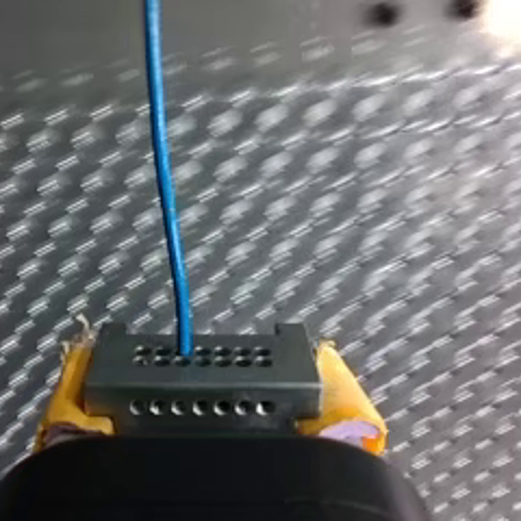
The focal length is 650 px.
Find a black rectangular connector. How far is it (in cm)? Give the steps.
Pixel: (242, 387)
Opposite edges: (87, 378), (318, 378)
Size in pixels = 318 - 87 = 231 px
True size: about 4.0 cm
Distance = focal length * true size / size in pixels = 650 * 4.0 / 231 = 11.3 cm
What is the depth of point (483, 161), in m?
0.276
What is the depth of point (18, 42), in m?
0.272
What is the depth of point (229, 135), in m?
0.280
